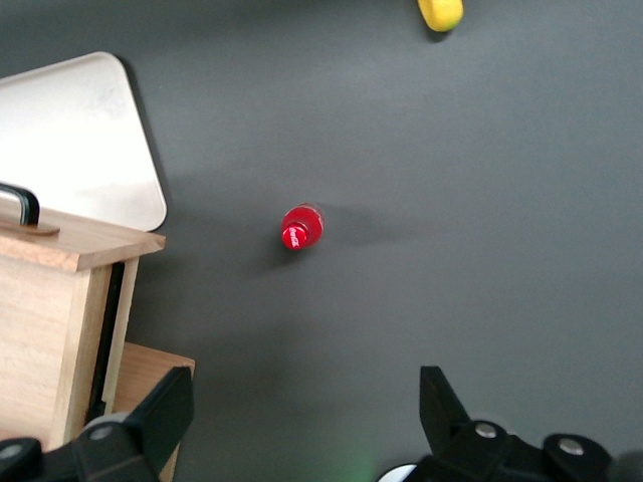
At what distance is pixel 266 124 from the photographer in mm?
582

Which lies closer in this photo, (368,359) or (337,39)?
(337,39)

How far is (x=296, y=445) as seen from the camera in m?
0.662

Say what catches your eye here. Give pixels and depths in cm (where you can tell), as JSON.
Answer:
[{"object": "handle", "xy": [30, 207], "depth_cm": 32.8}, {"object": "bottle", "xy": [301, 227], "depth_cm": 42.3}, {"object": "lemon", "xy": [441, 11]}, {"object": "tray", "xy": [79, 142], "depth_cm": 59.5}]

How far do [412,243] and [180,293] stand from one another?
381 mm

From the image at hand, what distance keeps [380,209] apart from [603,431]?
52.5cm

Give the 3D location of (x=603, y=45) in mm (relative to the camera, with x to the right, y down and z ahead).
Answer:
(389, -276, 539)

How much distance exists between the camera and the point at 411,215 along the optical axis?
1.946ft

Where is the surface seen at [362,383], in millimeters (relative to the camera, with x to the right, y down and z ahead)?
(60, 234, 639)

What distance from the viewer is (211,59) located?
571 millimetres

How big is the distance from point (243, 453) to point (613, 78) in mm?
824

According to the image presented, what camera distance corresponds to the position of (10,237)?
0.295 m

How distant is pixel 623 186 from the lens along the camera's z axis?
0.569 metres

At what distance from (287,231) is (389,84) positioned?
0.968 feet

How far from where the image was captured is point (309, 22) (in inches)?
21.88

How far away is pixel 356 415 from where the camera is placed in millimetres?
649

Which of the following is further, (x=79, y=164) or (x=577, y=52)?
(x=79, y=164)

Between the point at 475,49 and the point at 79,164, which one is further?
the point at 79,164
